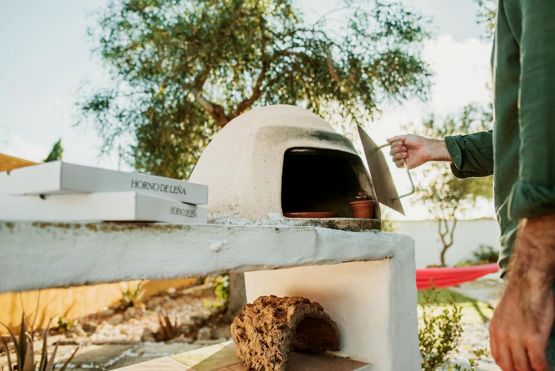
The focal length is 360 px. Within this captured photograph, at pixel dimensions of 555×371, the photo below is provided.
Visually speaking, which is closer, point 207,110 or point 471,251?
point 207,110

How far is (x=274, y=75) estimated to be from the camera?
5.23m

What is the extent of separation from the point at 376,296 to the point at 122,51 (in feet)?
16.1

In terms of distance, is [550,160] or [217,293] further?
[217,293]

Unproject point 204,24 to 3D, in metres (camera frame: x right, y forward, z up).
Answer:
(-0.95, 4.72, 2.10)

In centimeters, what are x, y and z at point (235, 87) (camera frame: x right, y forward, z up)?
(-64, 547, 147)

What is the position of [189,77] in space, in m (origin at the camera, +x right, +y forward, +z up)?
(-1.21, 4.98, 1.48)

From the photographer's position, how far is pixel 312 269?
8.37 ft

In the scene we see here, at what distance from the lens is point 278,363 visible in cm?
200

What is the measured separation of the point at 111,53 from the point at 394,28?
4.01 metres

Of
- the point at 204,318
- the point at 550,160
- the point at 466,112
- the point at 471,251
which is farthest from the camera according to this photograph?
the point at 471,251

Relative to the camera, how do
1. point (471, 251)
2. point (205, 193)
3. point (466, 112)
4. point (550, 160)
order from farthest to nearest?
1. point (471, 251)
2. point (466, 112)
3. point (205, 193)
4. point (550, 160)

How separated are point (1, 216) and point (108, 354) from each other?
3.99 m

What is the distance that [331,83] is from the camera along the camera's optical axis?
493cm

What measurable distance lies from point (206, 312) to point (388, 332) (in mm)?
4847

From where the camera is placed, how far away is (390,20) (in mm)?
4922

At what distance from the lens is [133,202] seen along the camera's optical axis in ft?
3.55

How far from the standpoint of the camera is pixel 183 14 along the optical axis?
5.10 metres

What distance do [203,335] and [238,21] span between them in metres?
4.28

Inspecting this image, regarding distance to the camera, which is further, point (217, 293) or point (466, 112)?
point (466, 112)

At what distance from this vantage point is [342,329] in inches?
93.4

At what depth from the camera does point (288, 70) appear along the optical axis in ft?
16.8

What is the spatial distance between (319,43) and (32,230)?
4.75m
